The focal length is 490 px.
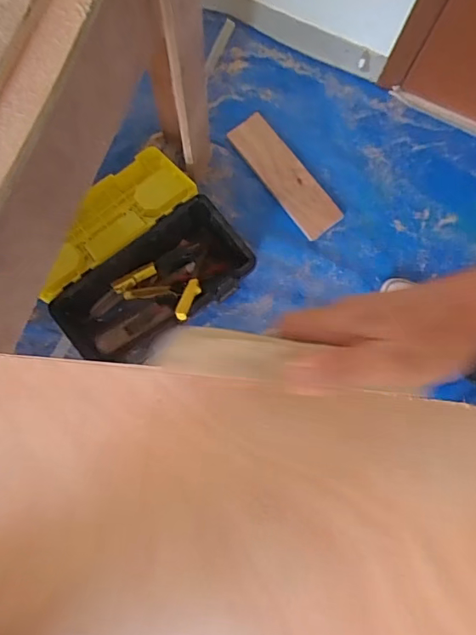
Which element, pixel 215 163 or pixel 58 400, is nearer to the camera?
pixel 58 400

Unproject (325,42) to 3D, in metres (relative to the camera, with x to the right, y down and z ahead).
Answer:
(0.213, -0.673, 1.191)

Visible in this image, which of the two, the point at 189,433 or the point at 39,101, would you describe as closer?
the point at 189,433

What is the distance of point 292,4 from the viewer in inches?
45.16

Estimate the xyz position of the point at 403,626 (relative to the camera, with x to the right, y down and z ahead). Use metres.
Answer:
(0.104, 0.194, 0.306)

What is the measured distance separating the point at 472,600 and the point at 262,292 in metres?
0.84

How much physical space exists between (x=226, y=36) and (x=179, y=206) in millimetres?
502

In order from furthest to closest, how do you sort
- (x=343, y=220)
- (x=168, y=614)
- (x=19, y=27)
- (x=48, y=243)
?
(x=343, y=220), (x=48, y=243), (x=19, y=27), (x=168, y=614)

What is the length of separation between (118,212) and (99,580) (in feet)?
2.94

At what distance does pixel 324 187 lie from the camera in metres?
1.17

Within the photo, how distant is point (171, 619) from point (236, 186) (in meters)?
0.97

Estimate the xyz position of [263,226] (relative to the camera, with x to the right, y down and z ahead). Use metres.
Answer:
(0.059, -0.212, 1.141)

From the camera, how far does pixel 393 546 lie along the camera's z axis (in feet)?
1.03

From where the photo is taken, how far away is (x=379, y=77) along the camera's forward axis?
119.6 centimetres

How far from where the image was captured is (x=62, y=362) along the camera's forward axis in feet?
1.12

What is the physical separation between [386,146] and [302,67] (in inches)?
11.41

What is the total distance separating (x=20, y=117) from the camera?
421mm

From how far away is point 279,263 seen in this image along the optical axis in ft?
3.68

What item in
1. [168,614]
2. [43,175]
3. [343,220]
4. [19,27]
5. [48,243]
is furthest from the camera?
[343,220]

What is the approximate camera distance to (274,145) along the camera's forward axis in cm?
116.7

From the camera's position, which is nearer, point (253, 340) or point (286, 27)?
point (253, 340)

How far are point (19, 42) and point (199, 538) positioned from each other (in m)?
0.43

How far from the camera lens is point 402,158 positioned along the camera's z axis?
120.2 cm
